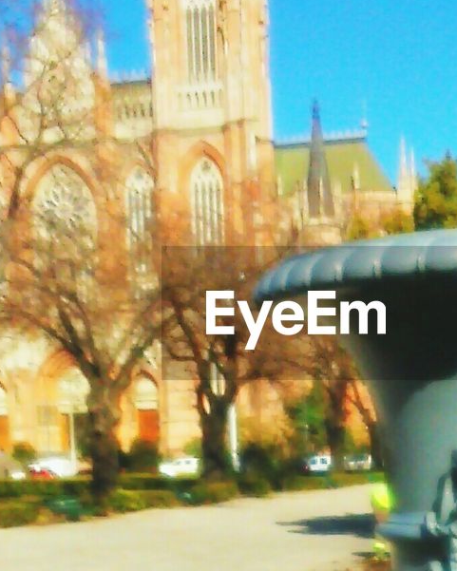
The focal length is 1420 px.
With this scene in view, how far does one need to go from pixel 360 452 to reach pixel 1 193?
114 ft

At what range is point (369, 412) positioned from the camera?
1613 inches

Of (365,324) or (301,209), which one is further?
(301,209)

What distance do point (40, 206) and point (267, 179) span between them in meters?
15.5

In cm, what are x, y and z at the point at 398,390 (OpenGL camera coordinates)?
(56, -35, -468)

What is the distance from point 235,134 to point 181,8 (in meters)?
8.43

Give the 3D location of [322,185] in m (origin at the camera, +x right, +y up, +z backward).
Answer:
(5.26, 5.58, -79.33)

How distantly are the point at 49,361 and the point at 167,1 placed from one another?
1974 centimetres

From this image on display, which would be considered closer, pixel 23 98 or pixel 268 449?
pixel 23 98

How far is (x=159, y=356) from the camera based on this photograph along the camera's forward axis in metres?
57.5

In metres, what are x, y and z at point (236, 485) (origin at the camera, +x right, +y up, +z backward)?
(0.22, -5.71, -40.57)

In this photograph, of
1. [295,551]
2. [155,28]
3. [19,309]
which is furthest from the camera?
[155,28]

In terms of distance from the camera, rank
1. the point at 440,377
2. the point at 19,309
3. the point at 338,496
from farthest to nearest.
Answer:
the point at 338,496 > the point at 19,309 > the point at 440,377

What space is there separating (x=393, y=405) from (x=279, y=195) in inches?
1598

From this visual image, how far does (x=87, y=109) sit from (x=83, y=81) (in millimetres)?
686

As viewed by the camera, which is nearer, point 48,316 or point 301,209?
point 48,316

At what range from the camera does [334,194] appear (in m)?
77.8

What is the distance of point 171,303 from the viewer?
36291mm

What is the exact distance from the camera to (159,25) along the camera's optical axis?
74.3 meters

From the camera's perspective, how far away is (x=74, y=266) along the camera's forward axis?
32.4 meters

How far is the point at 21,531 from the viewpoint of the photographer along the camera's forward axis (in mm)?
27727

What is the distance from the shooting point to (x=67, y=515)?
3122 cm

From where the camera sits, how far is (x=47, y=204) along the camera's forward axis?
34.5 metres
